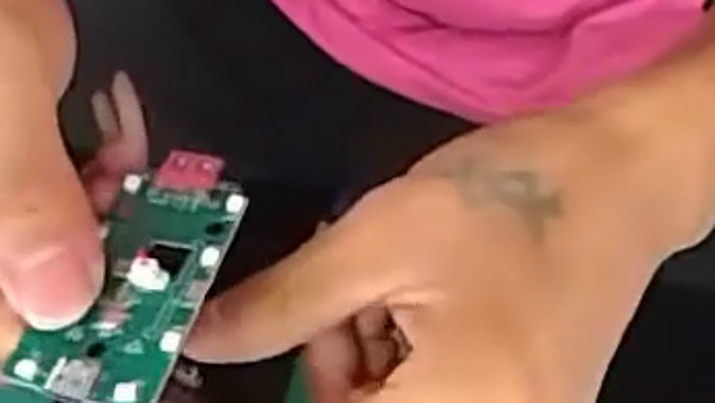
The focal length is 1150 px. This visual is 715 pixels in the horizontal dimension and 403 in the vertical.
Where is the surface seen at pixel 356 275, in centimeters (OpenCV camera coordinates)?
(0.0, 1.6, 25.4)

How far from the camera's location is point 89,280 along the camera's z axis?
23.6 cm

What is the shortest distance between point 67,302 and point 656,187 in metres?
0.137

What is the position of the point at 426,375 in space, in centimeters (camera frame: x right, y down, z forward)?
(1.4, 3.4, 22.6)

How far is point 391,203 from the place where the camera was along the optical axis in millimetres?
261

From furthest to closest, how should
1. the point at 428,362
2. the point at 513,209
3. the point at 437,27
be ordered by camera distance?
the point at 437,27, the point at 513,209, the point at 428,362

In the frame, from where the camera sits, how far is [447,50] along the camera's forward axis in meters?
0.479

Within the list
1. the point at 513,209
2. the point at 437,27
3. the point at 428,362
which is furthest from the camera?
the point at 437,27

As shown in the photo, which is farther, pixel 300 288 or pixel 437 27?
pixel 437 27

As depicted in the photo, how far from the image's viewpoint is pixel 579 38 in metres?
0.479

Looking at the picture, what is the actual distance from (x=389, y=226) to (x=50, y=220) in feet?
0.238

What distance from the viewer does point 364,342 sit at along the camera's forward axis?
0.287 metres

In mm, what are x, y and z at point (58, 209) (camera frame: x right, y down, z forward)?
(-62, 2, 240)

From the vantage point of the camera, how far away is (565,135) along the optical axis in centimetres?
26.1

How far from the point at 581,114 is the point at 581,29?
0.224 metres

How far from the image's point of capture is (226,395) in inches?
10.54

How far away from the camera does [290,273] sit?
0.258 metres

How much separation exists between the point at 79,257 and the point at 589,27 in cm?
29.7

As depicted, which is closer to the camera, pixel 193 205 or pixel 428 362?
pixel 428 362

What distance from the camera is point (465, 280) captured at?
0.242 metres

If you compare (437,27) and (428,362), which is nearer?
(428,362)

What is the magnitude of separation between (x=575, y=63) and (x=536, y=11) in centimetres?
2.8
